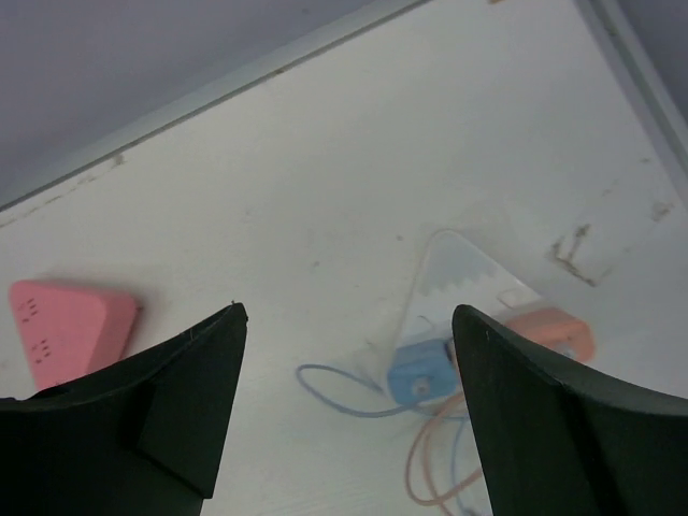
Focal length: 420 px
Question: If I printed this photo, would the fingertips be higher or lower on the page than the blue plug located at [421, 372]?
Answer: Higher.

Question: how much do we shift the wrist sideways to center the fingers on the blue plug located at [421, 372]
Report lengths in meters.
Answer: Right 0.045 meters.

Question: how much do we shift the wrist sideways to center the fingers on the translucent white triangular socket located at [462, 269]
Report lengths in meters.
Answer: Right 0.080 meters.

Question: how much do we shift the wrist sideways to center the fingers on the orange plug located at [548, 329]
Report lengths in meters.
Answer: Right 0.121 meters.

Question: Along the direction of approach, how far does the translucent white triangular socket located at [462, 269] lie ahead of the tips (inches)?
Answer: 4.3 inches.

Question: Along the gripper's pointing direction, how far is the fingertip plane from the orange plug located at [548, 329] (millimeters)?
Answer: 52 millimeters.

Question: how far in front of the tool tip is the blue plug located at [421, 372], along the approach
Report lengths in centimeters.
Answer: 3.6 centimeters.

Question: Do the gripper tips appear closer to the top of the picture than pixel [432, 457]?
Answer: Yes.

